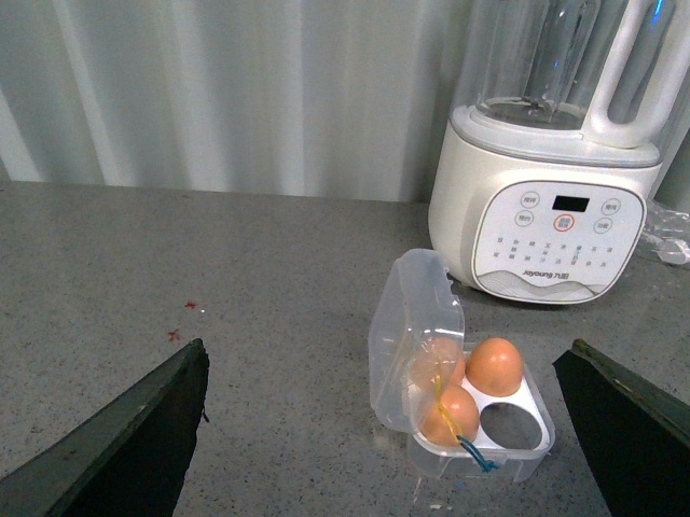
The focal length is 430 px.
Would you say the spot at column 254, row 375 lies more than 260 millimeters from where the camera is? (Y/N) Y
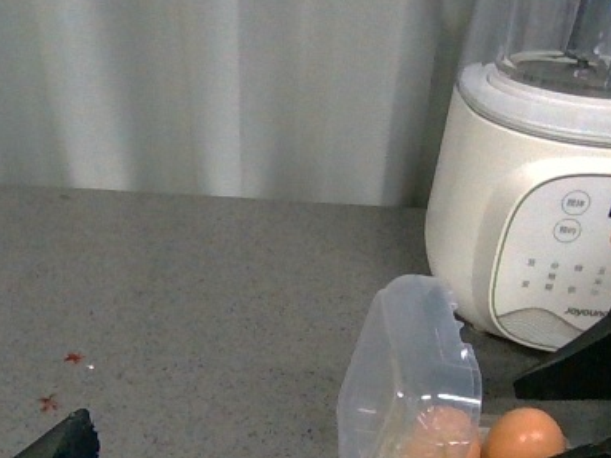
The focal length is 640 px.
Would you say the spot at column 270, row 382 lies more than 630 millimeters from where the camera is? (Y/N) N
